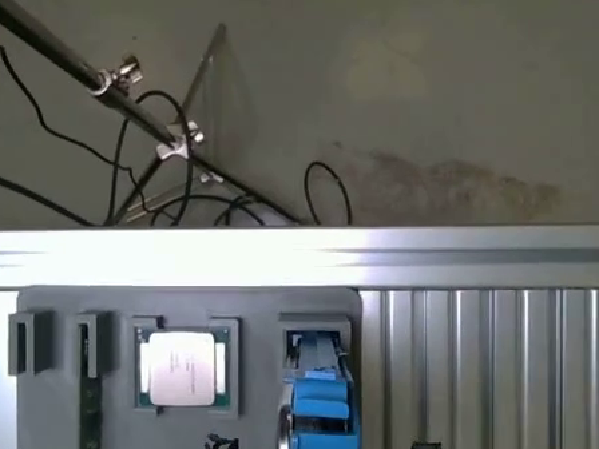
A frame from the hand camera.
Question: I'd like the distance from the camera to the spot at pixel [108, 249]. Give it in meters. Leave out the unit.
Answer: 0.32

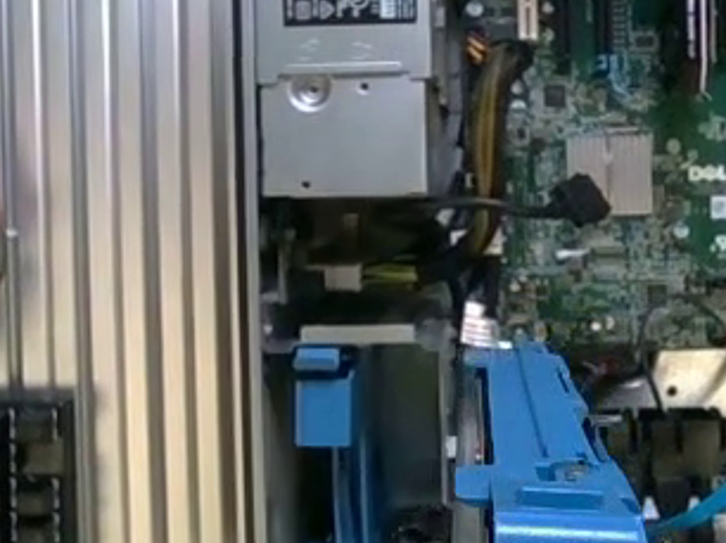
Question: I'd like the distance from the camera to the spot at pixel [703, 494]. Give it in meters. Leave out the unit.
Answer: 0.41

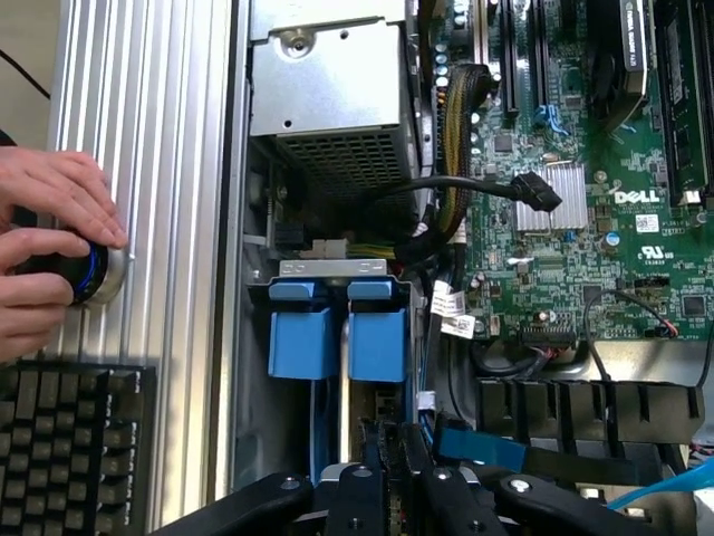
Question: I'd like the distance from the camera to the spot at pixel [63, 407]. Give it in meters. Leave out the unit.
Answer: 0.33

